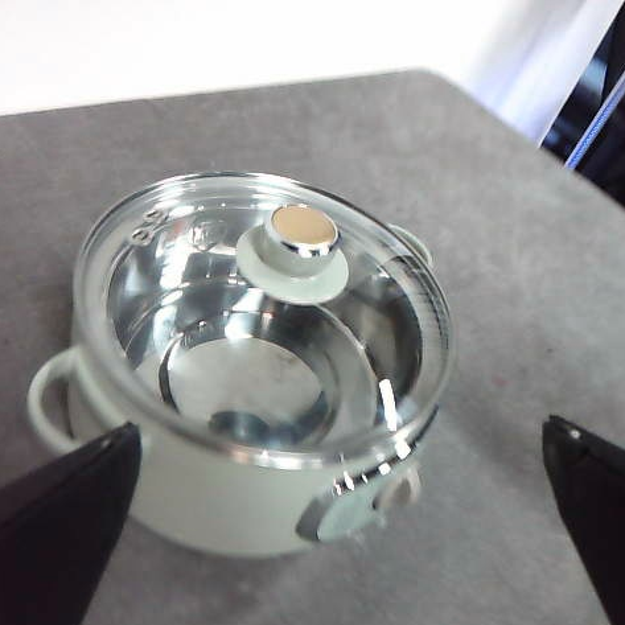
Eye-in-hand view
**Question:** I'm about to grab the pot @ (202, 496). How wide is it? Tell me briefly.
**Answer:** The physical width of the pot @ (202, 496) comes out to 8.6 inches.

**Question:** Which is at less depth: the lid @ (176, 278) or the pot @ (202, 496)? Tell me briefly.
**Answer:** Between the lid @ (176, 278) and the pot @ (202, 496), the lens is nearest to the pot.

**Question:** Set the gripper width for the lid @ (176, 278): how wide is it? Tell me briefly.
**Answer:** The real width of the lid @ (176, 278) is roughly 9.2 inches.

